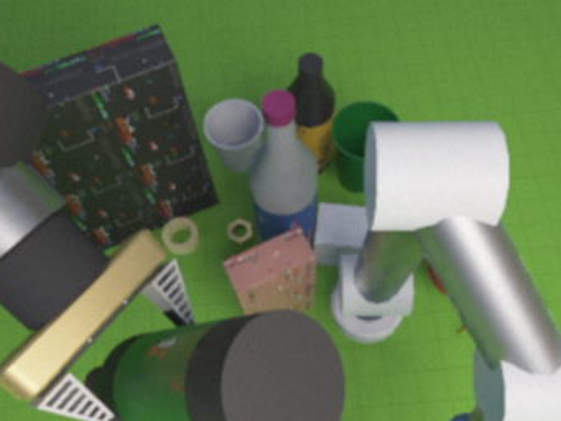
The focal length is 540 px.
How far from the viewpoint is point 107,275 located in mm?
360

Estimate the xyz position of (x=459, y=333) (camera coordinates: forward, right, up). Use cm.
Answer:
(68.2, 22.7, -15.5)

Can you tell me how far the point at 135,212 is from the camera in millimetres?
709

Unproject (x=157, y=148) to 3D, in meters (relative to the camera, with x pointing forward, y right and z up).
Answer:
(0.616, -0.140, 0.069)

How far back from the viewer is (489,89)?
85.5cm

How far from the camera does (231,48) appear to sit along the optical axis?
91.3 centimetres

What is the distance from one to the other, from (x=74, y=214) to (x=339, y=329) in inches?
14.10

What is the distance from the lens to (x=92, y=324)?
346 mm

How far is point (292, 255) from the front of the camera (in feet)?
1.791

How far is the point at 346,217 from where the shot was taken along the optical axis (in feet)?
2.249

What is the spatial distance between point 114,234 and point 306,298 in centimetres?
27.7

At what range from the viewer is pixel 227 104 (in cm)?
76.6

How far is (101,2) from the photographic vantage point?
3.187ft

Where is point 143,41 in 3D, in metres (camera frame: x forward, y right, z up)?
(0.528, -0.132, 0.162)
